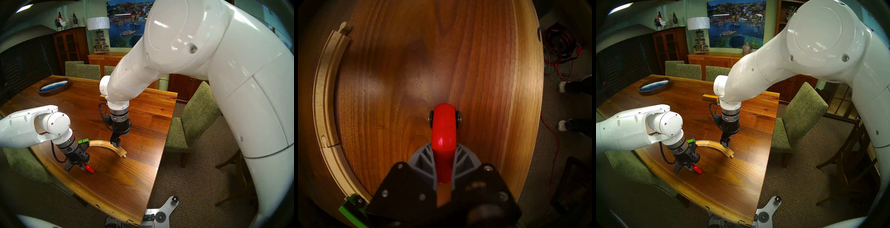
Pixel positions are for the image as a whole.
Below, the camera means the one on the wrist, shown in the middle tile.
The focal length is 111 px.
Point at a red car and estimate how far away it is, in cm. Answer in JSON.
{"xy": [444, 127], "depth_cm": 10.1}
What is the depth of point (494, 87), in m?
0.123
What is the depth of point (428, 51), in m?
0.119
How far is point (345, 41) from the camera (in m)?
0.110
